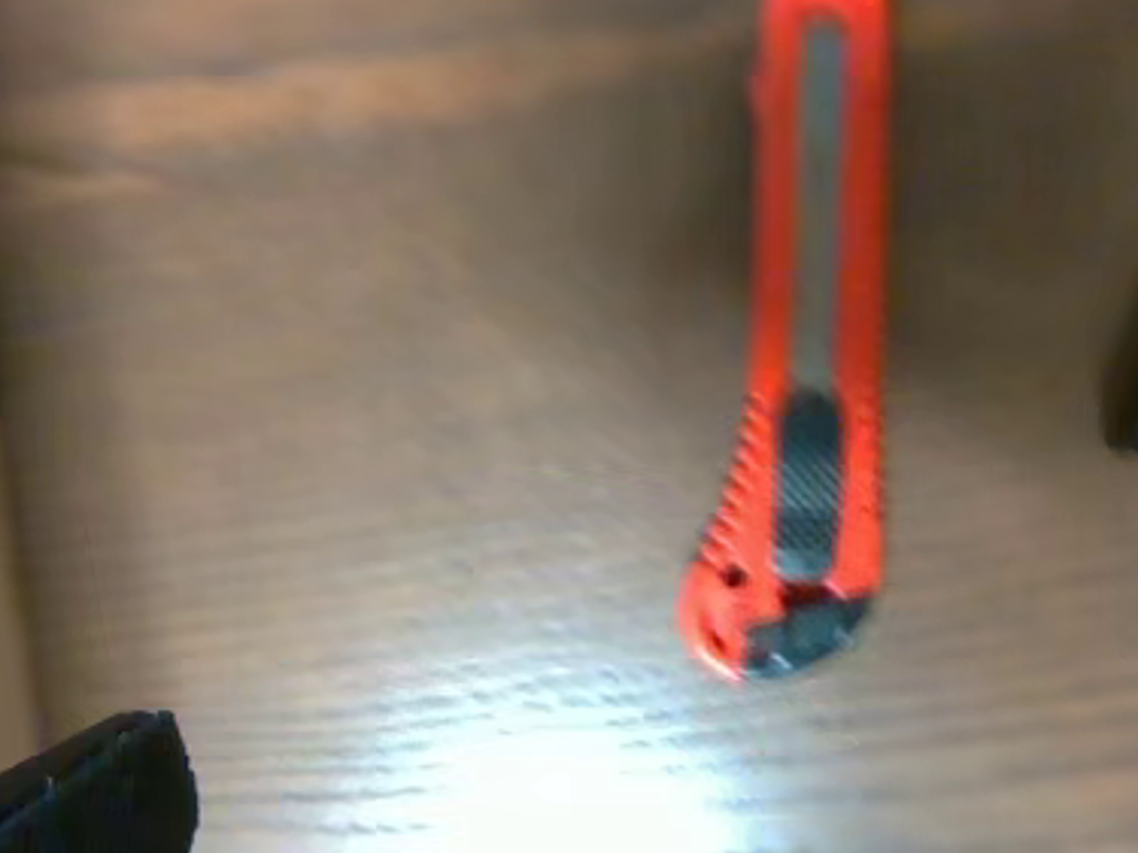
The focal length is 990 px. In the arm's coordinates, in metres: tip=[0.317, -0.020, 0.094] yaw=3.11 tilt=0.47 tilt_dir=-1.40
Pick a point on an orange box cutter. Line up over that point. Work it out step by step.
Orange box cutter: pixel (784, 575)
Spot straight below the gripper: (712, 616)
Gap right in the image ≈ 0.015 m
Gap up in the image ≈ 0.009 m
Image right, in the arm's axes = (cos(yaw), sin(yaw)) = (cos(3.11), sin(3.11)) = (-1.000, 0.032)
Image up, in the arm's axes = (-sin(yaw), cos(yaw)) = (-0.032, -1.000)
Move = gap right × image right + gap up × image up = 0.015 × (-1.000, 0.032) + 0.009 × (-0.032, -1.000) = (-0.015, -0.009) m
Target = tip + move = (0.317, -0.020) + (-0.015, -0.009) = (0.302, -0.029) m
Length of the move = √((-0.015)² + (-0.009)²) = 0.017 m
Already lined up (within 0.02 m)? 0.017 < 0.02, so yes
